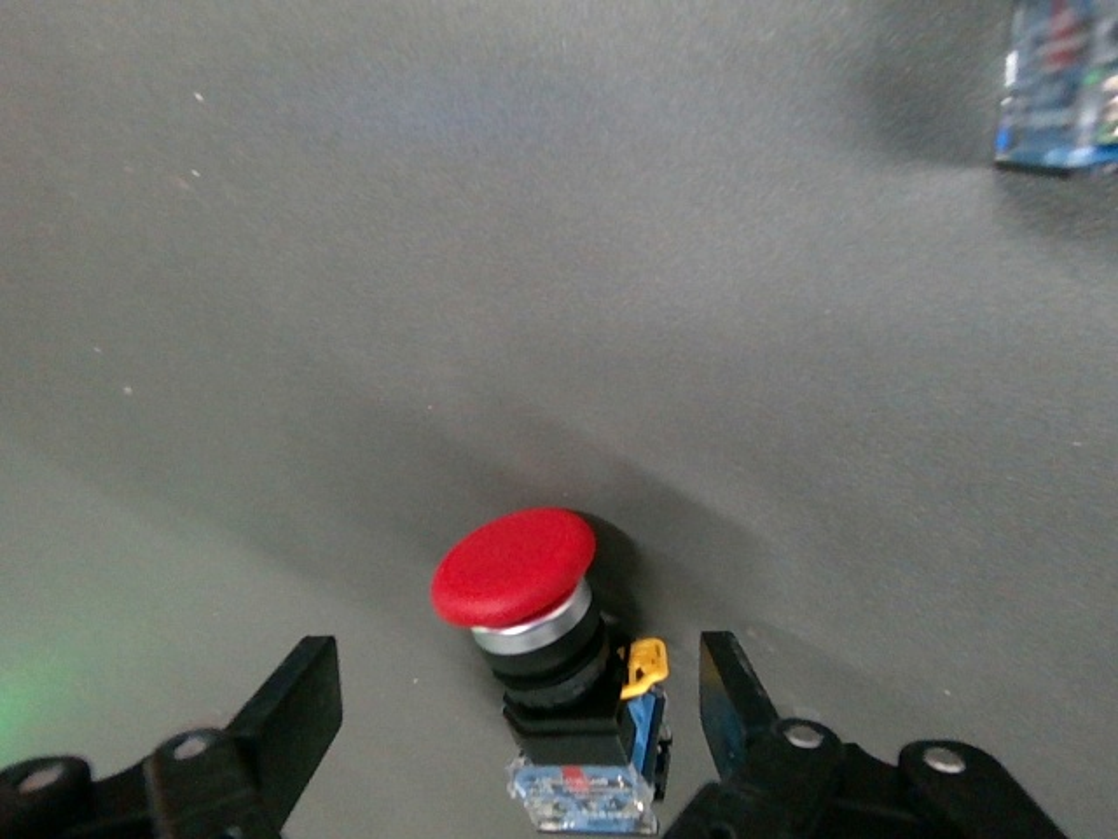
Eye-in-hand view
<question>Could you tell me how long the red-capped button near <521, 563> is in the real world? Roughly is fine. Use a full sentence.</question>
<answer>The span of the red-capped button near <521, 563> along its longest direction is 0.04m.</answer>
